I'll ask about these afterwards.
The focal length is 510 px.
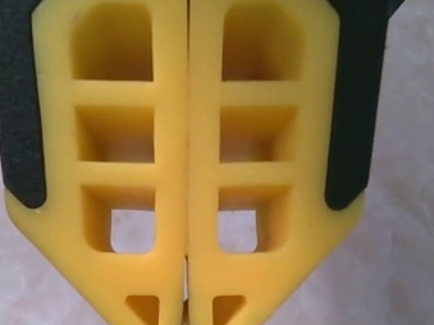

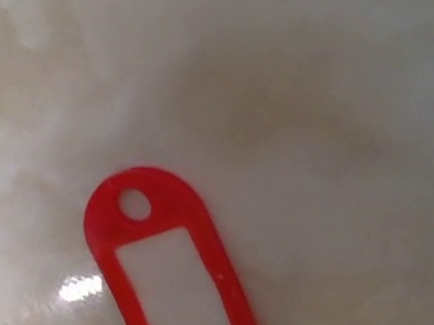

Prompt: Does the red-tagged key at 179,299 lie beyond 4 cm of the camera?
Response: Yes.

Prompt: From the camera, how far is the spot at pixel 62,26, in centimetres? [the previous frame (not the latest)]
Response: 6.9

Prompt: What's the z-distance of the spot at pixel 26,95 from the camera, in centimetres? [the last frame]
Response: 8.1

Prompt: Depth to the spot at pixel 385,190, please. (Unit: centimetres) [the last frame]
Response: 7.5

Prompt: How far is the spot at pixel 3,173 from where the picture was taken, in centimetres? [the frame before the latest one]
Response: 7.1

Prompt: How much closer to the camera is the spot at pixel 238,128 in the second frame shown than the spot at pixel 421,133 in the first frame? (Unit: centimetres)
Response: 33.6

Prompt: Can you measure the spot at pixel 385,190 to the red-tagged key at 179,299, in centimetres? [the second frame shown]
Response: 3.9

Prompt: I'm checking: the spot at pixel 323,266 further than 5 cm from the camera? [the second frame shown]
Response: Yes.

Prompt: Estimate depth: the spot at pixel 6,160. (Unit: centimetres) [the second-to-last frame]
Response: 7.0

